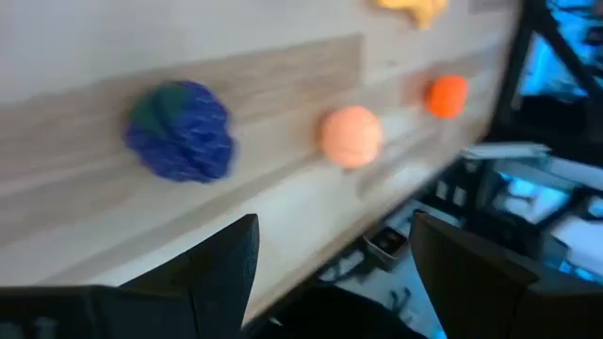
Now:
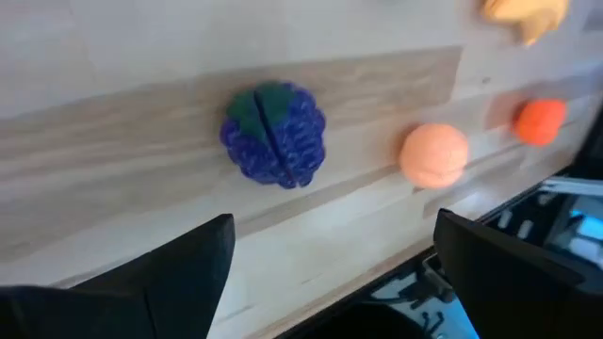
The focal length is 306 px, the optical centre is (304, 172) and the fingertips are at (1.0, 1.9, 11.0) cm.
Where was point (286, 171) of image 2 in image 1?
[198, 167]
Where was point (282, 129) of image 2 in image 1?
[182, 125]
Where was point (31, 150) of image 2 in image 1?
out of view
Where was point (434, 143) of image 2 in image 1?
[349, 125]
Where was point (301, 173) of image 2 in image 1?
[213, 167]
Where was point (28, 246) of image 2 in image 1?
out of view
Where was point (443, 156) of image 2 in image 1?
[358, 136]
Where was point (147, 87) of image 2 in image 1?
[39, 97]
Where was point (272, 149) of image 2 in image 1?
[176, 147]
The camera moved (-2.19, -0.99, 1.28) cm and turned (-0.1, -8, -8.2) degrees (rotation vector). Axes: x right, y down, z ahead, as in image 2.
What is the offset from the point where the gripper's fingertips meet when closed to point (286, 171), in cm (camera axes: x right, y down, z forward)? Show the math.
Same point in image 1: (198, 167)
Lens distortion: small
Corrected for the turn = (198, 167) rotated by (0.1, 8, 8.2) degrees = (246, 155)
Parallax in x = 246 - 286 = -40 px
Pixels from centre = 246 - 304 = -58 px
Depth = (focal length * move right - pixels from centre * move ahead) / parallax = (306 * (-2.19) - (-58) * 1.28) / (-40) = (-670.14 - (-74.24)) / (-40) = -595.9 / (-40) = 14.9 cm
Right of the camera = (x - centre x) * depth / focal length = (286 - 304) * 14.9 / 306 = -0.9 cm
Down from the camera = (y - centre y) * depth / focal length = (171 - 172) * 14.9 / 306 = 0.0 cm
Offset = (right, down, depth) - fingertips = (-0.9, 0.0, 14.9) - (1.0, 1.9, 11.0) = (-1.9, -1.9, 3.9) cm
Between the fingers? no
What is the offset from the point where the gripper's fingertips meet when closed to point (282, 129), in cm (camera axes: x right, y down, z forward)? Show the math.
Same point in image 1: (182, 125)
Lens distortion: small
Corrected for the turn = (182, 125) rotated by (0.1, 8, 8.2) degrees = (237, 113)
Parallax in x = 237 - 282 = -45 px
Pixels from centre = 237 - 304 = -67 px
Depth = (focal length * move right - pixels from centre * move ahead) / parallax = (306 * (-2.19) - (-67) * 1.28) / (-45) = (-670.14 - (-85.76)) / (-45) = -584.38 / (-45) = 13.0 cm
Right of the camera = (x - centre x) * depth / focal length = (282 - 304) * 13.0 / 306 = -0.9 cm
Down from the camera = (y - centre y) * depth / focal length = (129 - 172) * 13.0 / 306 = -1.8 cm
Offset = (right, down, depth) - fingertips = (-0.9, -1.8, 13.0) - (1.0, 1.9, 11.0) = (-1.9, -3.7, 2.0) cm
Between the fingers? no
